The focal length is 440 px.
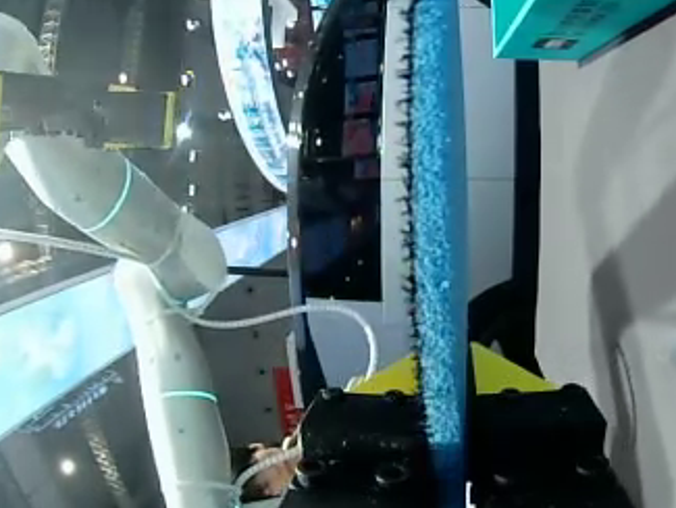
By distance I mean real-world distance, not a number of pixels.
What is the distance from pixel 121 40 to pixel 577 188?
620.1 cm

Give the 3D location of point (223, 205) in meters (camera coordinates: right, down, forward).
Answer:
(-1.819, -0.710, 6.779)

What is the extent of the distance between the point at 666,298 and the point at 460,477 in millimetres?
407

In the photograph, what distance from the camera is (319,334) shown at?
2871 mm

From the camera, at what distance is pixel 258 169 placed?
658.3cm

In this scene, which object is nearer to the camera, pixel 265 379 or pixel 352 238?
pixel 352 238

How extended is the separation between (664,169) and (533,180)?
7.424 ft

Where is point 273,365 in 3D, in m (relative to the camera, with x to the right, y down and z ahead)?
(-1.096, 1.792, 6.973)

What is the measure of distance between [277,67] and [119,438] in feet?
19.090

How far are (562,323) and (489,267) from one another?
74.85 inches

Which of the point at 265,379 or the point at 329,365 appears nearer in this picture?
the point at 329,365

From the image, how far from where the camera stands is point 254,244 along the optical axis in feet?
22.572

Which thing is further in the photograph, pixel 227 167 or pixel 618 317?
pixel 227 167

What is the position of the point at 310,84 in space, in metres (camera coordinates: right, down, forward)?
(-0.200, -1.037, 2.613)

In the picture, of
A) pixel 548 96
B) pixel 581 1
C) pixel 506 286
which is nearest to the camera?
pixel 581 1

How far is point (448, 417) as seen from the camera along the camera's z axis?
0.078 m

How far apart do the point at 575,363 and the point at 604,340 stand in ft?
0.474

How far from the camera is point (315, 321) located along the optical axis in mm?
2859

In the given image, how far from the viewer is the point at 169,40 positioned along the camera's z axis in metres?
5.740

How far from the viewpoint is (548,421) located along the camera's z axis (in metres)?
0.079

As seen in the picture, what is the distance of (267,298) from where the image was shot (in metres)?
6.948

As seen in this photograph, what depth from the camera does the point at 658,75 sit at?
333mm

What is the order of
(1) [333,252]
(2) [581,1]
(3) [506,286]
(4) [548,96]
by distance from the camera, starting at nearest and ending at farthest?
(2) [581,1], (4) [548,96], (3) [506,286], (1) [333,252]
